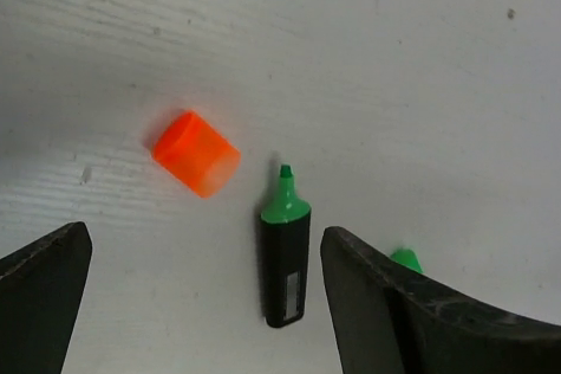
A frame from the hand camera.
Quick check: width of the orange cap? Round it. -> roughly 3 cm
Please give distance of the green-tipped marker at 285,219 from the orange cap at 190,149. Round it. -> roughly 6 cm
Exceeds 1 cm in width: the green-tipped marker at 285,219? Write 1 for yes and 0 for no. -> 1
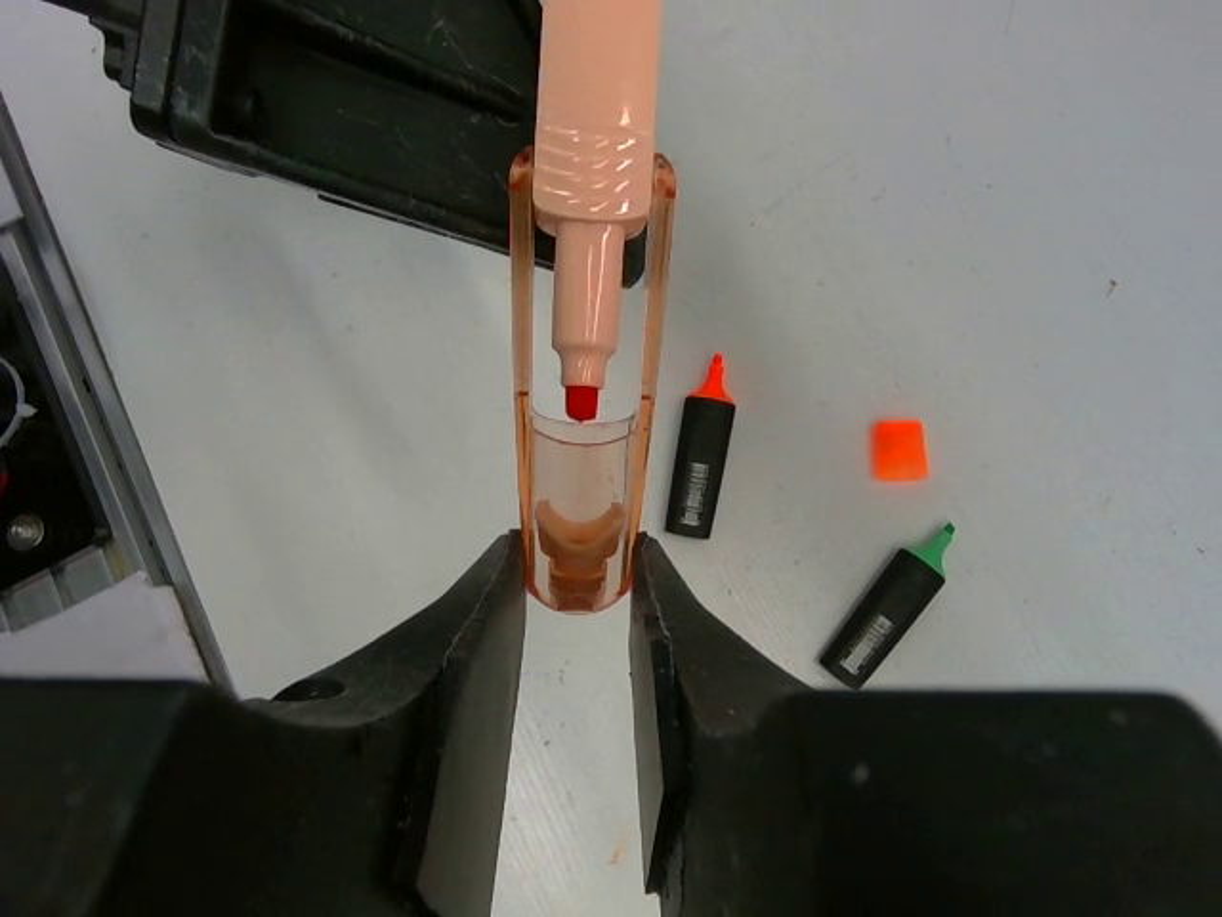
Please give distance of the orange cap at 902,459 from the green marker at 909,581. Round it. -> roughly 6 cm
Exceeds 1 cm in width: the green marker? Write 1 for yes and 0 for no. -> 1
